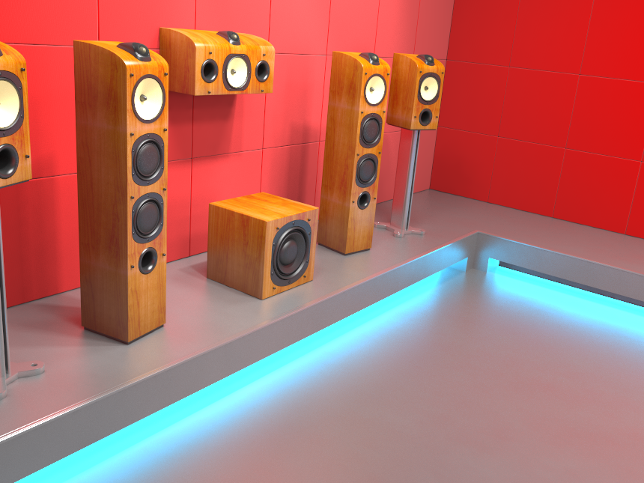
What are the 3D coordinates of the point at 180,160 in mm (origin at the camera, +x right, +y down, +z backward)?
(-664, -381, -3138)

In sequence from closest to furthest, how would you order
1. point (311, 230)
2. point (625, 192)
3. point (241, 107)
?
1. point (311, 230)
2. point (241, 107)
3. point (625, 192)

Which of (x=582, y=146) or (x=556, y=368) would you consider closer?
(x=556, y=368)

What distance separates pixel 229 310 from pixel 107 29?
4.04ft

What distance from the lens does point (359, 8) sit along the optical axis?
155 inches

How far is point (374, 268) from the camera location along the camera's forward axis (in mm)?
3398

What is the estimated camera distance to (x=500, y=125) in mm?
4802

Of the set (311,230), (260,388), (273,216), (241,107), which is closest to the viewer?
(260,388)

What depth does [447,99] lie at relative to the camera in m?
5.02

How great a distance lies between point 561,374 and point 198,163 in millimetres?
1964

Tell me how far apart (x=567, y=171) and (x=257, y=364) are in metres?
2.81

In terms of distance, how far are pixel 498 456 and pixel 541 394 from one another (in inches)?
21.6

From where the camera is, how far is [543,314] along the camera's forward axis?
365 cm

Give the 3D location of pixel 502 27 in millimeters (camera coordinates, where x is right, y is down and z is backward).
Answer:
(1279, -1515, -4650)

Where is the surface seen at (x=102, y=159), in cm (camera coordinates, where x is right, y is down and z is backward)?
(-74, -28, -226)

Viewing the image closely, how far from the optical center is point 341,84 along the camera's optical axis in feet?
11.1

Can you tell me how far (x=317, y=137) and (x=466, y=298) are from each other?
4.19 feet

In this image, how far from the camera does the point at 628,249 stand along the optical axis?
4092mm

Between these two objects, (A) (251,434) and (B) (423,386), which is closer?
(A) (251,434)

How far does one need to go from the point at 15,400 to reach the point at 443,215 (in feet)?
10.2

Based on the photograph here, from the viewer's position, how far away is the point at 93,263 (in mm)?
2398

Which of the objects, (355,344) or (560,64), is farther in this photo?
(560,64)

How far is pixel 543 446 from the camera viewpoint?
2444mm
